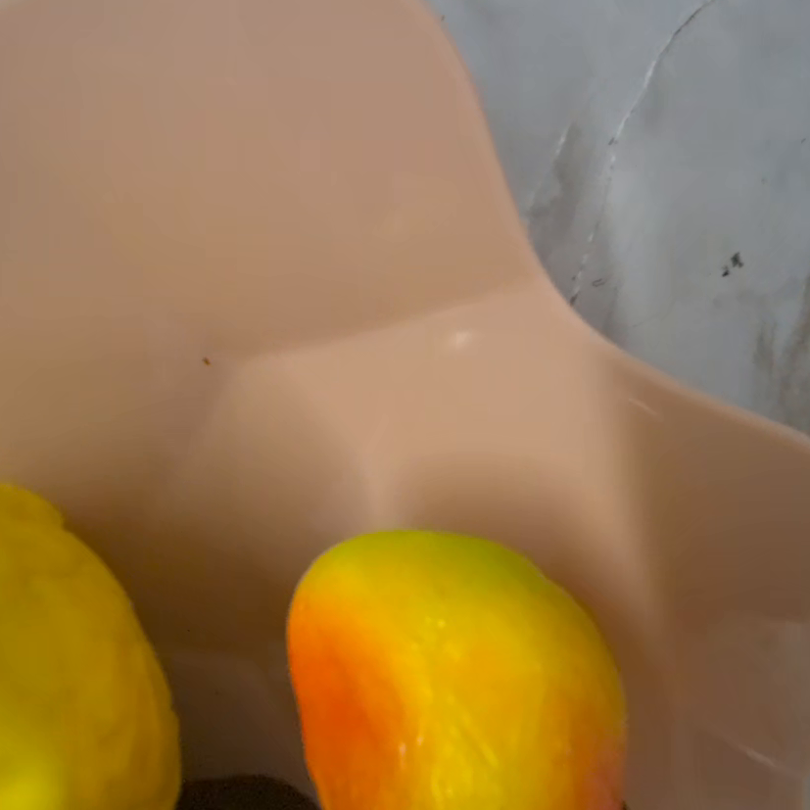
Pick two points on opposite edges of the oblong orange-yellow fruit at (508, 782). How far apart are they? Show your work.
Actual size ≈ 3.6 cm
Endpoints: (312, 782), (622, 782)
Size in pixels = 622 - 312 = 310 px
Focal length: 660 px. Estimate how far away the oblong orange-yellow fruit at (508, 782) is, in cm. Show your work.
Distance from the camera = focal length · actual size / size in pixels = 660 · 3.6 / 310 = 7.7 cm
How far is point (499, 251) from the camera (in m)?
0.086
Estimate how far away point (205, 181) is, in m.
0.078
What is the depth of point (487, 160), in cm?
7.8
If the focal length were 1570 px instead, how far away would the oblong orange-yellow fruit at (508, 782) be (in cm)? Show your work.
Distance from the camera = focal length · actual size / size in pixels = 1570 · 3.6 / 310 = 18.2 cm
